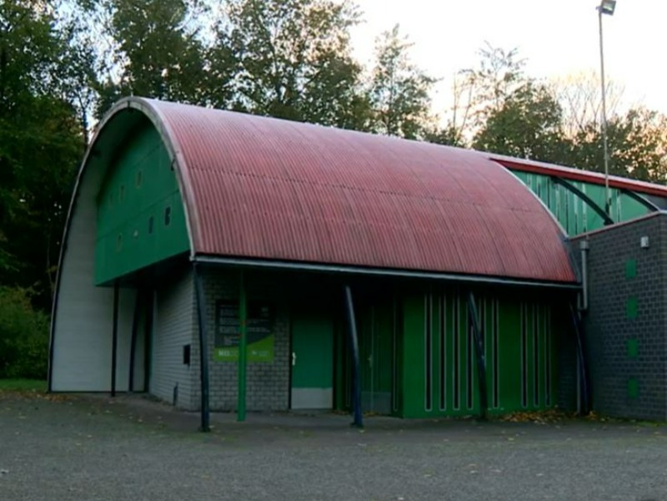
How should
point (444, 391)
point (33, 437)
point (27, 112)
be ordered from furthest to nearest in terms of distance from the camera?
point (27, 112), point (444, 391), point (33, 437)

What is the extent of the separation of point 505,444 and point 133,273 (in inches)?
432

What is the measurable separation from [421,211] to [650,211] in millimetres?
8338

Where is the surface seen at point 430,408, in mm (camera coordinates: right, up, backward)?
(1800, -2928, -16172)

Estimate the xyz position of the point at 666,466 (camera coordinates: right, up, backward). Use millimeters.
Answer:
(3519, -2277, -9219)

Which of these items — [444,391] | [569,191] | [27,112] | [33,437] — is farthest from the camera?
[27,112]

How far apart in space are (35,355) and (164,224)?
15087mm

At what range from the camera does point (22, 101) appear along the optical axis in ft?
108

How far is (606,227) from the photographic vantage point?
16.8m

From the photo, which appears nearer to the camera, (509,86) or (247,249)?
(247,249)

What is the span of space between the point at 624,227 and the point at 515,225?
2.13 m

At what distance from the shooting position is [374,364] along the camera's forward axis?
17.0 metres

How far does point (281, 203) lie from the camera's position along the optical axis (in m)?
14.6

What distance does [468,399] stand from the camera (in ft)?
54.6

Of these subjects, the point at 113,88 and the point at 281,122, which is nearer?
the point at 281,122

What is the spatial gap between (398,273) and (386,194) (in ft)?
6.21

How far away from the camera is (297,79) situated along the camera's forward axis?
39906 millimetres

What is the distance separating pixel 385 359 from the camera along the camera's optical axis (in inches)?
654

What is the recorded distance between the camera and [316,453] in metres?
10.4

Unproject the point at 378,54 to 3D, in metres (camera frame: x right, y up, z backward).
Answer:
(2.32, 10.17, -45.38)

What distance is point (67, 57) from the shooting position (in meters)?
38.1

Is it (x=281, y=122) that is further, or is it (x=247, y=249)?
(x=281, y=122)

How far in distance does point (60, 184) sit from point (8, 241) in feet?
15.0
